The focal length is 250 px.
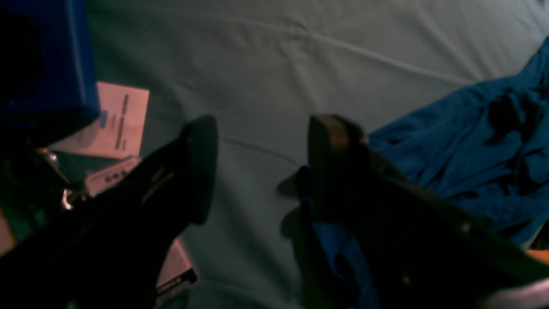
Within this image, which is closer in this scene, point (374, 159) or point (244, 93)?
point (374, 159)

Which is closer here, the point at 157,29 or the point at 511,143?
the point at 157,29

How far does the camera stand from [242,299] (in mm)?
243

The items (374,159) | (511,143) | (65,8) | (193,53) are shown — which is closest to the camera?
(374,159)

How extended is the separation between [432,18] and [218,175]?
0.384 metres

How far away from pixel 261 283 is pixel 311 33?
0.291 metres

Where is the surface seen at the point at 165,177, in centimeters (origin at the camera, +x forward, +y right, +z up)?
(7.7, -3.4, -0.7)

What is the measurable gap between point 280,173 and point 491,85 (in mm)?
357

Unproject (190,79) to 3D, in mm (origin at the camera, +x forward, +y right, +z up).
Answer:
(258, -87, 77)

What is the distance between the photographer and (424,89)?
1.139ft

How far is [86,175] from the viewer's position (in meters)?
0.207

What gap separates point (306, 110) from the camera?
293mm

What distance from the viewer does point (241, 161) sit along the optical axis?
0.858 feet

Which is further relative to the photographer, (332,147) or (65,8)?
(65,8)

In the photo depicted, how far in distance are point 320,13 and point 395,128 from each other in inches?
6.87

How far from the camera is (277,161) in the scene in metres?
0.273

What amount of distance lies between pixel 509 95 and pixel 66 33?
0.547 m

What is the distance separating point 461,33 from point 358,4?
0.581 feet

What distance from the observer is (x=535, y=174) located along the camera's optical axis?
0.364 m

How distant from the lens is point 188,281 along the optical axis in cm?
21.8

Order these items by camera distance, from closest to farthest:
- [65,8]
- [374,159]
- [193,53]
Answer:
[374,159] < [65,8] < [193,53]

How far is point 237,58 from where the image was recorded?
27.8 cm

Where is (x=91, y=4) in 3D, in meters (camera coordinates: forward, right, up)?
(0.243, -0.181, 0.148)
